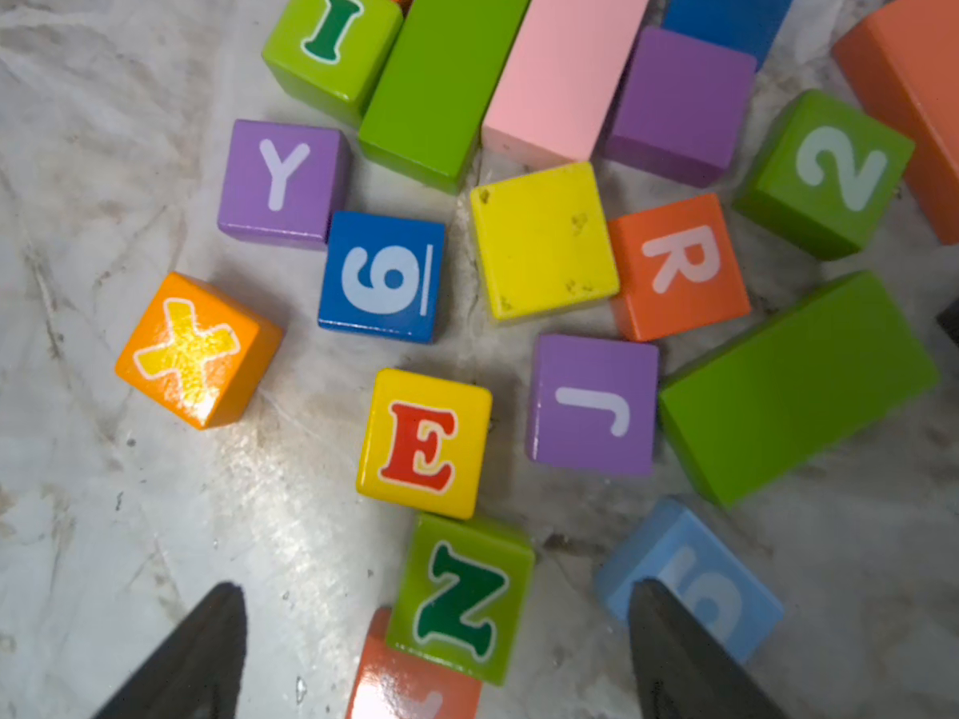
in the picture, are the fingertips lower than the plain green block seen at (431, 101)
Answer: yes
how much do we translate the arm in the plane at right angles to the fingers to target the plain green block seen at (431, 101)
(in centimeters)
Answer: left 0.3; up 6.9
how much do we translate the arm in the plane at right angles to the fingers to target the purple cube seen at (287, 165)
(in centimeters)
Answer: left 4.1; up 5.5
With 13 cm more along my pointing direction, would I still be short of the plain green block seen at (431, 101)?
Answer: no
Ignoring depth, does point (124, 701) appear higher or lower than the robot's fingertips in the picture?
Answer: lower
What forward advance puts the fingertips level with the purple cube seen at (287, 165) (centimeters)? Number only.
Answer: 7.9
